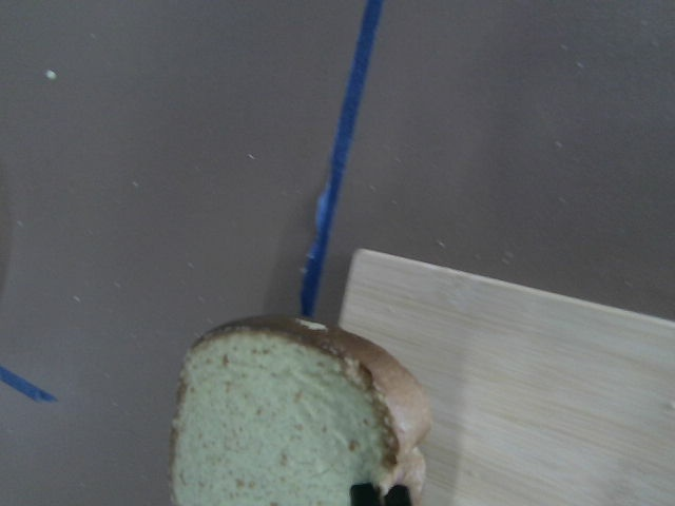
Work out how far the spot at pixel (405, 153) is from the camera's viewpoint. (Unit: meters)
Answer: 0.228 m
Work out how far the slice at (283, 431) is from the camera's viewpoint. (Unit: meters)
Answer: 0.155 m
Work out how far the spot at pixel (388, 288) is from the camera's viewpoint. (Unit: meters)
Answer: 0.213 m
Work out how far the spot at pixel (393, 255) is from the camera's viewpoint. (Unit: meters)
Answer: 0.228 m
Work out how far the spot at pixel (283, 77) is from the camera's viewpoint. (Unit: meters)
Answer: 0.258 m
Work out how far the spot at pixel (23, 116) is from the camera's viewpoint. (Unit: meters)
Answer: 0.343 m
